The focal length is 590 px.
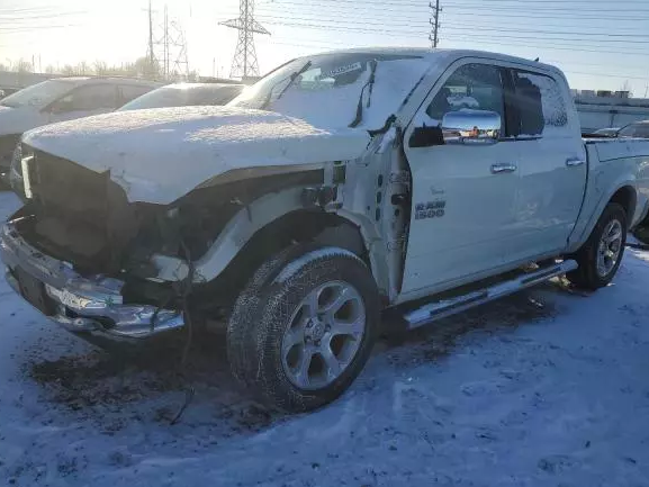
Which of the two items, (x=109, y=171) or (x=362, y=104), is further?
(x=362, y=104)

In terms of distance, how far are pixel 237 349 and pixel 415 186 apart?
132 centimetres

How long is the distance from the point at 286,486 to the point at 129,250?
1.26 metres

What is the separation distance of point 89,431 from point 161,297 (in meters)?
0.76

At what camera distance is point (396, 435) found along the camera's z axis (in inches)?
112

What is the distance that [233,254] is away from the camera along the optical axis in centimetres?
263

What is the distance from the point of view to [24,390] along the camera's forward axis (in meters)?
3.08

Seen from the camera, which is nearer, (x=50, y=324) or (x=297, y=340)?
(x=297, y=340)

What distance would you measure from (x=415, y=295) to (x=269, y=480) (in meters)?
1.51

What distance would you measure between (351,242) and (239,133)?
0.87 meters

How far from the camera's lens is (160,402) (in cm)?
307

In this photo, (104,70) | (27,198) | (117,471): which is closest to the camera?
(117,471)

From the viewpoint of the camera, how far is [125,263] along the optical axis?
8.87 ft

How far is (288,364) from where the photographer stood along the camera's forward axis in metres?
2.96

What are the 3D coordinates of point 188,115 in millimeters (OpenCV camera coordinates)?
(-746, -702, 3240)

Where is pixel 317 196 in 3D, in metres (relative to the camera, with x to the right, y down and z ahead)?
(-0.03, -0.23, 2.88)

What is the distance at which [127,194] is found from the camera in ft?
8.28

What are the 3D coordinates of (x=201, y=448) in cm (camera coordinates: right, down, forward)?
(-56, 94, 269)

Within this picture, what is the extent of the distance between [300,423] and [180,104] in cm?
580

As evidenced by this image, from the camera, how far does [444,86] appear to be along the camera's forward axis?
3584 mm

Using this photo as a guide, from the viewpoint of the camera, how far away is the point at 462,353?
12.7 ft

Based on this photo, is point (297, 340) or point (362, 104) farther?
point (362, 104)

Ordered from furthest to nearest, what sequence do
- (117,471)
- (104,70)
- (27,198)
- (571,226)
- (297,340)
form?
(104,70), (571,226), (27,198), (297,340), (117,471)
